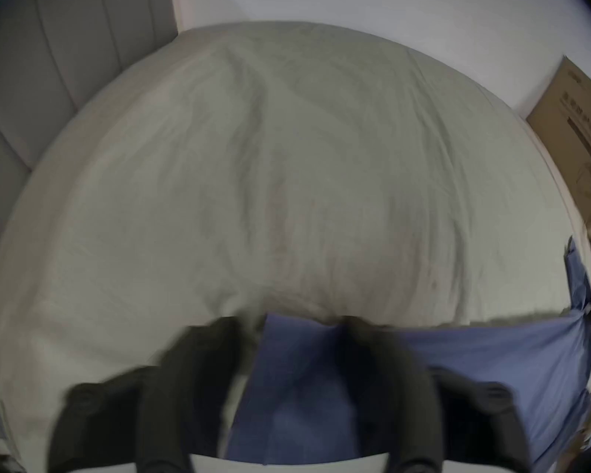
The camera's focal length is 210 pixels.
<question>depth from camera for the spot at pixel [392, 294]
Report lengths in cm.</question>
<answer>Roughly 10.8 cm.</answer>
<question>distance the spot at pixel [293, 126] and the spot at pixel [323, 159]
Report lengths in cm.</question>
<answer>Roughly 4.3 cm.</answer>
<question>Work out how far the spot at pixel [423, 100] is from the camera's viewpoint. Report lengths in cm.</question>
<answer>Roughly 21.7 cm.</answer>
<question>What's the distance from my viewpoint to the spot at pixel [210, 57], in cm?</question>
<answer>Roughly 23.2 cm.</answer>
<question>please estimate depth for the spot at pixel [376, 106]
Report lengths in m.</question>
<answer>Roughly 0.187 m.</answer>
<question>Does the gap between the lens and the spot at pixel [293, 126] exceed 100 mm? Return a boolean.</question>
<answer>True</answer>
